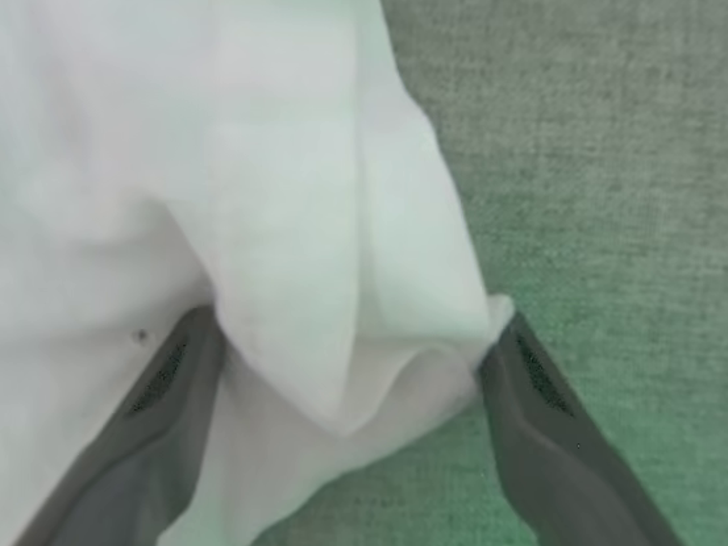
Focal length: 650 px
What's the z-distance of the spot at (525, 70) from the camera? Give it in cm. The camera is 9.6 cm from the spot at (525, 70).
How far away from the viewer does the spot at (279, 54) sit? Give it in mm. About 81 mm from the camera.
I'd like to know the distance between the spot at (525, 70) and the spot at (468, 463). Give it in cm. They're about 6.1 cm apart.
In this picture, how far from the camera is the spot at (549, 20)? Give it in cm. The depth is 9.6 cm.
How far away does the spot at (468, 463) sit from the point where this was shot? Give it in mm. Approximately 104 mm.
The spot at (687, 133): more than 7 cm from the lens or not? Yes.
